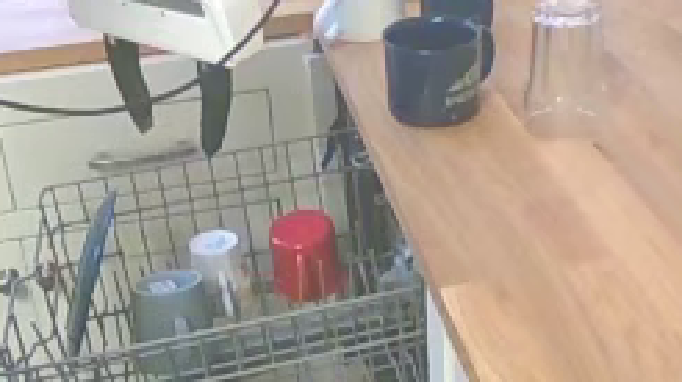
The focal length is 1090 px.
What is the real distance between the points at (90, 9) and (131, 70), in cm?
6.5
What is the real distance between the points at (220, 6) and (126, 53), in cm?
15.3
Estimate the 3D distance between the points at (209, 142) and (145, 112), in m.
0.09
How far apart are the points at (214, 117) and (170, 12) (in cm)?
10.1
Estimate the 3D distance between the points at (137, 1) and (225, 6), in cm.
10.2
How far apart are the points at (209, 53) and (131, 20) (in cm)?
8.8
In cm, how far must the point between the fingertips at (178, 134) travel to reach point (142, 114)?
4.1
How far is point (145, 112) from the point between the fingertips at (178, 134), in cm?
4.1
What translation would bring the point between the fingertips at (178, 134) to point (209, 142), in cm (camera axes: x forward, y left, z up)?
-3.9, -3.3, -0.4
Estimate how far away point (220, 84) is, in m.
0.92
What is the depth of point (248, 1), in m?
0.87
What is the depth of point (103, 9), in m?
0.94
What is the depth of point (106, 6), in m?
0.93
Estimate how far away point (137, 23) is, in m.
0.92
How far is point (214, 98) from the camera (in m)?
0.92
